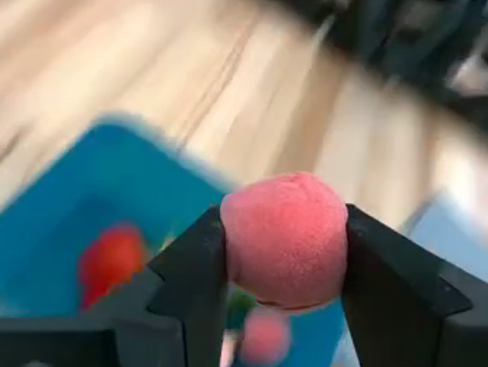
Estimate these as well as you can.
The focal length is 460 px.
Give me the fingertip distance to the smooth pink ball located at <284, 215>.
0.018 metres.
